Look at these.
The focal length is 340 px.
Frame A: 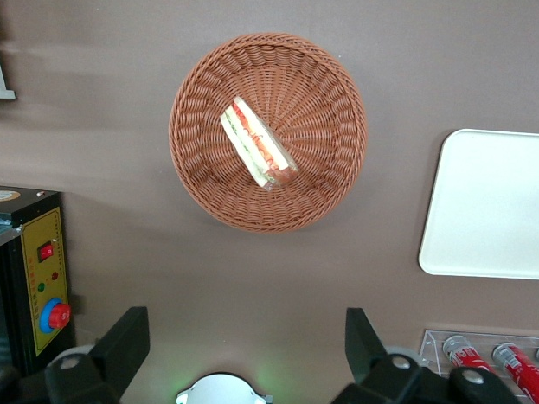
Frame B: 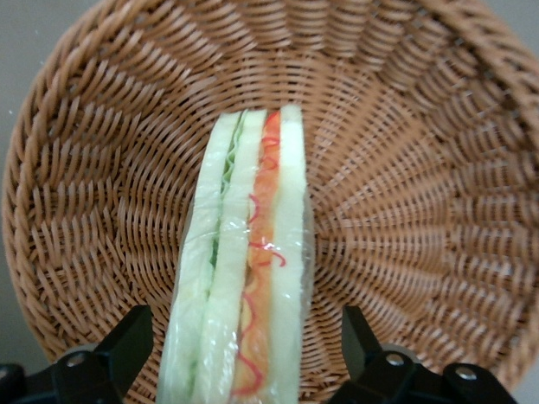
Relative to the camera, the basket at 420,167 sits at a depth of 19.8cm.
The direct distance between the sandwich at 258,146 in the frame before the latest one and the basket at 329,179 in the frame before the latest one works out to 14.6cm.
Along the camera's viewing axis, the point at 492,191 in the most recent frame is 18.2cm out.
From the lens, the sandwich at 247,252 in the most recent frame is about 13.3cm away.
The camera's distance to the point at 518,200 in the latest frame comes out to 17.0cm.
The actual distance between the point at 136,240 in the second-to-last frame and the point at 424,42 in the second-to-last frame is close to 57.9cm.
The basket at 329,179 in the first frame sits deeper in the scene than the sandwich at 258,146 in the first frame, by 8.6cm.
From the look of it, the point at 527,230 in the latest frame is 17.0cm from the camera.
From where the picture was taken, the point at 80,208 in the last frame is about 20.0cm away.
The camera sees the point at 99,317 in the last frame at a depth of 21.0cm.
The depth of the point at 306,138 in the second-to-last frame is 53.5cm.
